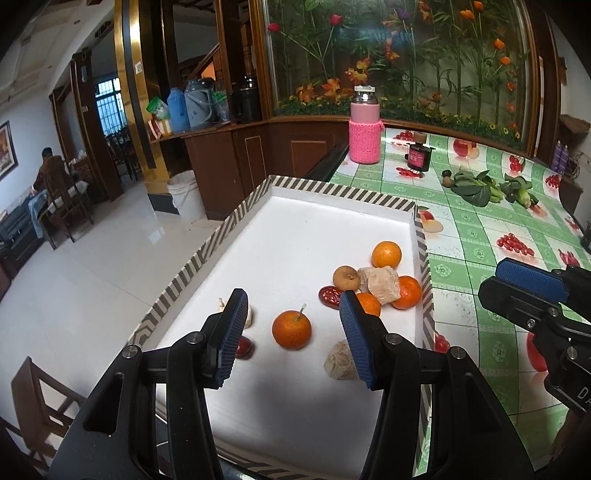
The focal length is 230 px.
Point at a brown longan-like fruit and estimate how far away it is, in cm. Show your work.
Position in the image: (346, 277)
Edge pixels: (332, 277), (360, 279)
Size in pixels = sqrt((360 - 332)^2 + (279 - 277)^2) = 28 px
Physical size ≈ 2.7 cm
Depth = focal length * physical size / size in pixels = 230 * 2.7 / 28 = 22.2 cm
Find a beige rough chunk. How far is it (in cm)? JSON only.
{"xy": [380, 284], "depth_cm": 19.2}
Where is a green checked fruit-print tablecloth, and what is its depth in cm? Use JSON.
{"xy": [480, 236], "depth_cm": 26.7}
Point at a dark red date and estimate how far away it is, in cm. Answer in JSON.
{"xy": [330, 295], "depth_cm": 20.0}
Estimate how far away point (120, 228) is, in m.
1.871
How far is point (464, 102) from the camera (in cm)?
88.6
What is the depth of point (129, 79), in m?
1.186
